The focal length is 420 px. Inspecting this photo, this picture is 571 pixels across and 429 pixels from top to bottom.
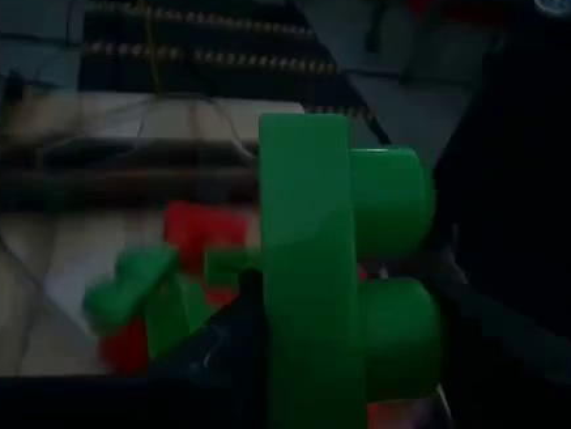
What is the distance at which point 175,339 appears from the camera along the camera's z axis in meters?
0.230

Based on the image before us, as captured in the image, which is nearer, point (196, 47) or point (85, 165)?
point (85, 165)

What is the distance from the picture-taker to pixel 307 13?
3.085 meters

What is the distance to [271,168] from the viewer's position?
0.290ft

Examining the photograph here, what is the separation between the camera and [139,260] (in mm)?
306

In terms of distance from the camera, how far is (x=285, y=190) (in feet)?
0.286

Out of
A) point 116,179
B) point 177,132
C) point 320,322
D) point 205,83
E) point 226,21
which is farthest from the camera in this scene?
point 226,21

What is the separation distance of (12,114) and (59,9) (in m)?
2.354

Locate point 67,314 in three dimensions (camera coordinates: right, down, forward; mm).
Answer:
(-148, 68, 299)

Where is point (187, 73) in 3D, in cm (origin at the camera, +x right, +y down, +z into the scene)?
(-47.8, -69.2, 213.0)

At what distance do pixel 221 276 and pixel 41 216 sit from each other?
165mm

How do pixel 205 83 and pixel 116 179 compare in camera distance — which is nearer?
pixel 116 179

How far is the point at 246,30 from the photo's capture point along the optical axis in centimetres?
264.6

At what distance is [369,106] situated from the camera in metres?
2.348

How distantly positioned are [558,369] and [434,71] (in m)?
3.107

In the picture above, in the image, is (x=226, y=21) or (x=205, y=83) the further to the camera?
(x=226, y=21)

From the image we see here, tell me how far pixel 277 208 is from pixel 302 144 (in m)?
0.015

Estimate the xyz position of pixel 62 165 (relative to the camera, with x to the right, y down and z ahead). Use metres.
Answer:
(-0.197, -0.043, 0.389)

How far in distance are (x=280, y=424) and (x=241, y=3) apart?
3229 mm

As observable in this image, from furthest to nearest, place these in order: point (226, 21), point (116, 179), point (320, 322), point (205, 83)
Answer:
point (226, 21) → point (205, 83) → point (116, 179) → point (320, 322)

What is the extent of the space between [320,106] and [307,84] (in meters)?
0.216

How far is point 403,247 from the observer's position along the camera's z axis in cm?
9.9

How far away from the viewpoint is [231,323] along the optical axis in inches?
2.99
